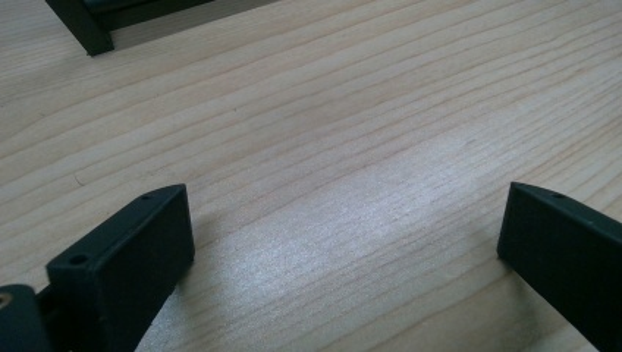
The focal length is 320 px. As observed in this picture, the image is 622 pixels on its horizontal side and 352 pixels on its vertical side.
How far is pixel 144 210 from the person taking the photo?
0.070 m

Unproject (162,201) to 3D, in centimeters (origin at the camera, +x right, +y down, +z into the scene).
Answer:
(-3.4, 0.6, 7.3)

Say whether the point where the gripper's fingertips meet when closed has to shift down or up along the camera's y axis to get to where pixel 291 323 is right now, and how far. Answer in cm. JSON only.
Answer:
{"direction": "down", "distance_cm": 3.4}

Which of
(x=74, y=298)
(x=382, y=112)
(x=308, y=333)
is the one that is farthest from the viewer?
(x=382, y=112)

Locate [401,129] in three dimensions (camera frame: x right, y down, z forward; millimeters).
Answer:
(33, -17, 117)

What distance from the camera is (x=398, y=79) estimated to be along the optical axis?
12.8 centimetres

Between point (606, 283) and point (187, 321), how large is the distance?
0.321 ft

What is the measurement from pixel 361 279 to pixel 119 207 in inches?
3.21

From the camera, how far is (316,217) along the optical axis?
0.337 feet

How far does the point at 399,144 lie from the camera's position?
0.376ft

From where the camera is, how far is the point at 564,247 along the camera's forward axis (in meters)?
0.064

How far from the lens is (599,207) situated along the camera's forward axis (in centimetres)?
10.4

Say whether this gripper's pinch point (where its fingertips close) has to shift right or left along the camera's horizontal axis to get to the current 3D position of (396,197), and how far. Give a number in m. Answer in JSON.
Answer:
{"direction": "right", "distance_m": 0.019}

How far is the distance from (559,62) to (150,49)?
6.81 inches

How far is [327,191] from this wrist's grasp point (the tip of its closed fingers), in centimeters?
0.8

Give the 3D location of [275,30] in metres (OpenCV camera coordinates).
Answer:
(-0.016, -0.065, 0.141)

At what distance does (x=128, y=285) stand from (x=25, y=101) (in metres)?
0.112

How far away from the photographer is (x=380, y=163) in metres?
0.111

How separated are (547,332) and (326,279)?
6.3 cm

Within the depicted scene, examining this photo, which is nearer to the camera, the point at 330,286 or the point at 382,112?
the point at 330,286

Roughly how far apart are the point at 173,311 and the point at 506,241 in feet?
0.317

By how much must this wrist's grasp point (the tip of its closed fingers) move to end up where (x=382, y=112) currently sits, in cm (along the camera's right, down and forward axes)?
(1.7, -3.2, 0.7)

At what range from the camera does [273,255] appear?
9.8 cm

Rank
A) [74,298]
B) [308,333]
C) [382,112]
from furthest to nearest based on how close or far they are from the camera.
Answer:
[382,112] → [308,333] → [74,298]

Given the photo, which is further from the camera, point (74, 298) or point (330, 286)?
point (330, 286)

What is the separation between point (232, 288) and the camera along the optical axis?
0.094 metres
